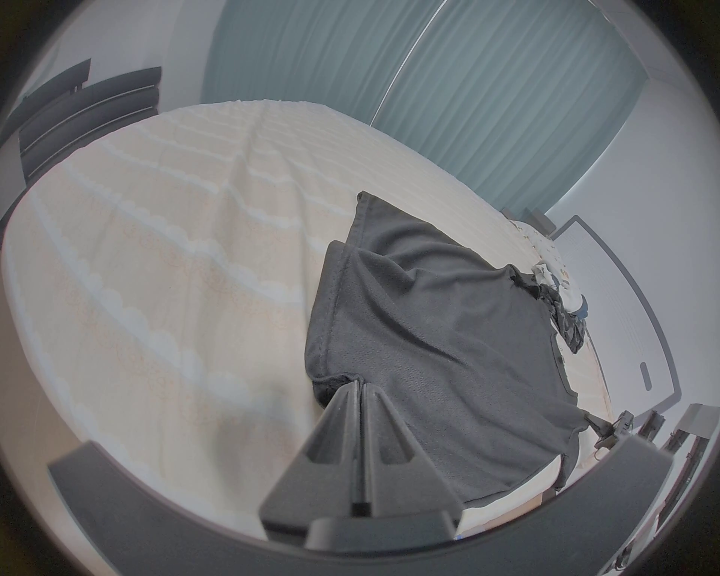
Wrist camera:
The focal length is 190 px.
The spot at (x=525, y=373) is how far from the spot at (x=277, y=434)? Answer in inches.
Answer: 12.7
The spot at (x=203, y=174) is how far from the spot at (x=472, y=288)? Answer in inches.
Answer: 15.8
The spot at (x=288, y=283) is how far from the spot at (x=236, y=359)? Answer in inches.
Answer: 2.7
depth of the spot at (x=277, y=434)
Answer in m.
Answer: 0.091
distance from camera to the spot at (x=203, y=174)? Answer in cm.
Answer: 17.7
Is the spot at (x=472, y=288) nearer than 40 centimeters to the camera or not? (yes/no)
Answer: yes
